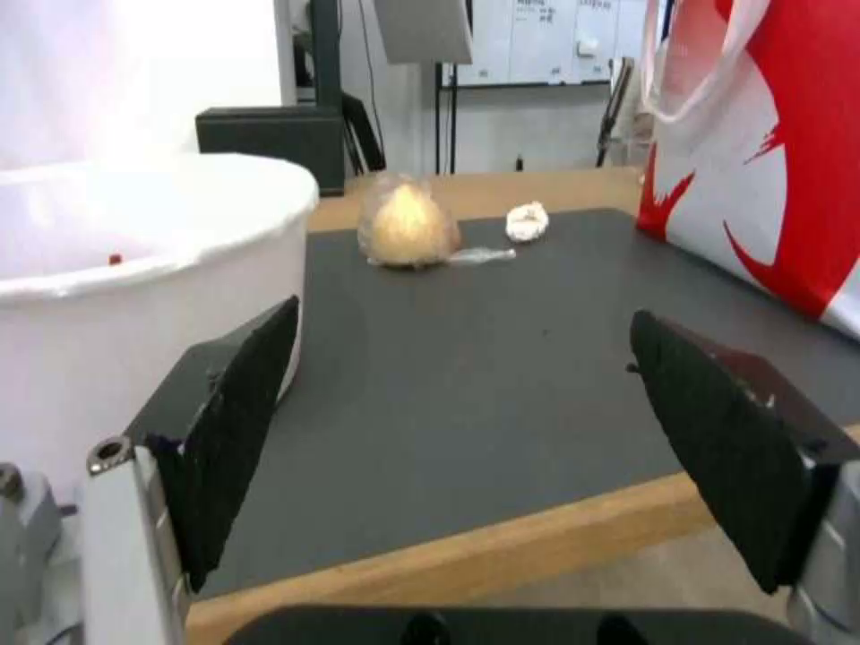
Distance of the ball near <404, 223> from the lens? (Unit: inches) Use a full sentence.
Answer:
The ball near <404, 223> appears at a camera distance of 16.5 in.
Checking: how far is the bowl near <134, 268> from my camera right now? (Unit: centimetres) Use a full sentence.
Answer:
The range from the camera to the bowl near <134, 268> is 16.1 cm.
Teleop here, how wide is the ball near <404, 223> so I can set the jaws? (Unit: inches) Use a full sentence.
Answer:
Measured across, the ball near <404, 223> comes to 3.7 in.
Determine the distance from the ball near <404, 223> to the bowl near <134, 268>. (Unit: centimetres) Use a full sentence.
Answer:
The distance separating the ball near <404, 223> and the bowl near <134, 268> is roughly 27.8 cm.
